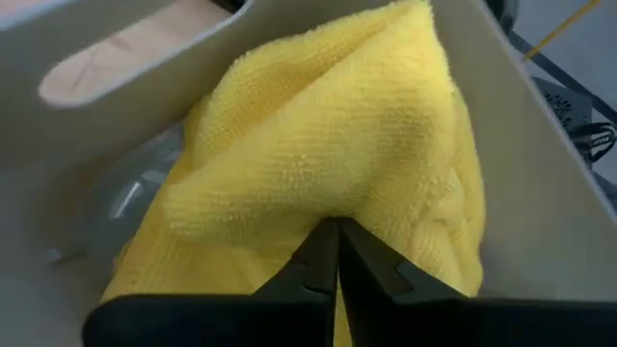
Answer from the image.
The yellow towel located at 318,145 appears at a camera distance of 8.6 cm.
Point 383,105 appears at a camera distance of 8.5 cm.
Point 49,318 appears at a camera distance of 11.5 cm.
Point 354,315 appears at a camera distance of 8.4 cm.
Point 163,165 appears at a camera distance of 13.0 cm.
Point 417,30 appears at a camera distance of 8.5 cm.
